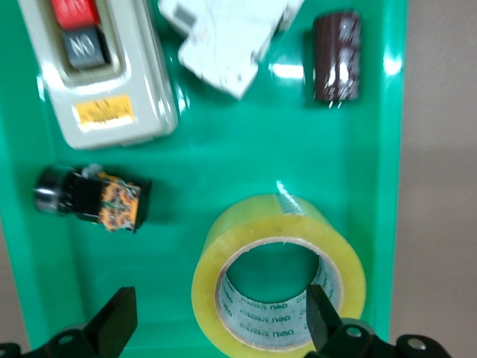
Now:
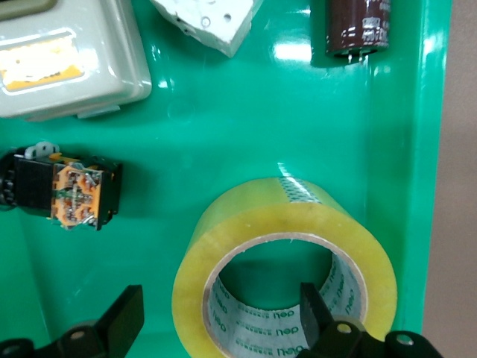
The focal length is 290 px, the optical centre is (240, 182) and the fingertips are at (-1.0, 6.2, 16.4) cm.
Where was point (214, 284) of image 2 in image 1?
[223, 278]
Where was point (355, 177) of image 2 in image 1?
[337, 193]
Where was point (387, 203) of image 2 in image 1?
[362, 214]
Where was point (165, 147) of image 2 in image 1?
[186, 168]
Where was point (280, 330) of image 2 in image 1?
[275, 318]
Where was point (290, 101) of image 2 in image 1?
[285, 134]
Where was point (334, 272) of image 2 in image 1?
[320, 272]
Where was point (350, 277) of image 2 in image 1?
[330, 273]
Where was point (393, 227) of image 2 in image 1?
[366, 233]
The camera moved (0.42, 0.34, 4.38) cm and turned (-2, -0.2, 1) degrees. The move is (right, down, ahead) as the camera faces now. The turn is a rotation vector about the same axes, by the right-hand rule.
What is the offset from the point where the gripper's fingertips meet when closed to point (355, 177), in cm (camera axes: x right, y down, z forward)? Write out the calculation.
In image 1: (337, 193)
Lens distortion: small
Without the rotation = (337, 193) rotated by (2, 0.2, -1) degrees = (338, 181)
Shift in x = 338 − 355 = -17 px
Pixels from centre = 338 − 240 = 98 px
Depth = (focal length × move right − pixels from centre × move ahead) ÷ shift = (290 × 0.42 − 98 × 4.38) ÷ (-17) = (121.8 − 429.24) ÷ (-17) = -307.44 ÷ (-17) = 18.1 cm
Right of the camera = (x − centre x) × depth ÷ focal length = (355 − 240) × 18.1 ÷ 290 = 7.2 cm
Down from the camera = (y − centre y) × depth ÷ focal length = (177 − 182) × 18.1 ÷ 290 = -0.3 cm
From the fingertips = (right, down, depth) − fingertips = (7.2, -0.3, 18.1) − (-1.0, 6.2, 16.4) = (8.2, -6.5, 1.7) cm
Is that point where the fingertips would close? no
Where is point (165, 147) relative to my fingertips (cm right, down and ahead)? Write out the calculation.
In image 1: (186, 168)
Lens distortion: small
Without the rotation = (186, 168) rotated by (2, 0.2, -1) degrees = (187, 159)
Shift in x = 187 − 165 = 22 px
Pixels from centre = 187 − 240 = -53 px
Depth = (focal length × move right − pixels from centre × move ahead) ÷ shift = (290 × 0.42 − (-53) × 4.38) ÷ 22 = (121.8 − (-232.14)) ÷ 22 = 353.94 ÷ 22 = 16.1 cm
Right of the camera = (x − centre x) × depth ÷ focal length = (165 − 240) × 16.1 ÷ 290 = -4.2 cm
Down from the camera = (y − centre y) × depth ÷ focal length = (147 − 182) × 16.1 ÷ 290 = -1.9 cm
From the fingertips = (right, down, depth) − fingertips = (-4.2, -1.9, 16.1) − (-1.0, 6.2, 16.4) = (-3.2, -8.1, -0.3) cm
Is that point where the fingertips would close? no
